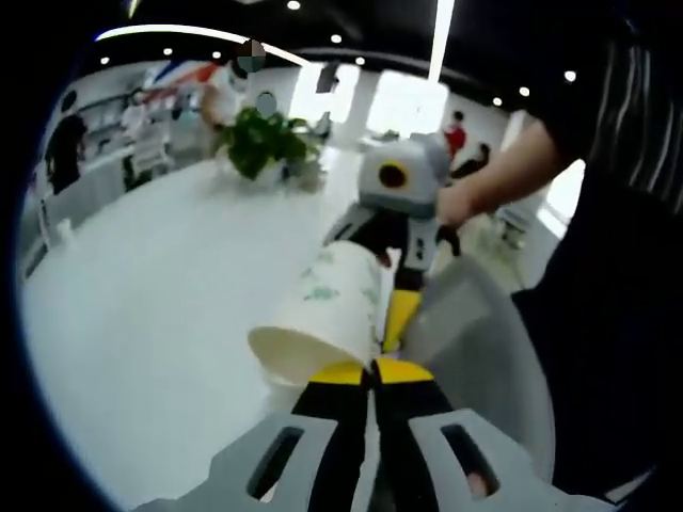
(1) Which is the more distant of the spot at pixel (312, 347) and the green potted plant near (261, 141)?
Solution: The green potted plant near (261, 141)
(2) How far back from the lens is the spot at pixel (324, 348)? Roughly is fine.
Solution: 10 cm
(3) How far is the spot at pixel (498, 229) from where the picture was taken? Roughly is fine.
Solution: 286 cm
(4) Hey, which is nearer the camera, the spot at pixel (379, 201) or the spot at pixel (331, 164)?
Solution: The spot at pixel (379, 201)
(5) Measure the green potted plant near (261, 141) to the spot at pixel (419, 86), straight line. Roughly is fine.
Solution: 493 cm
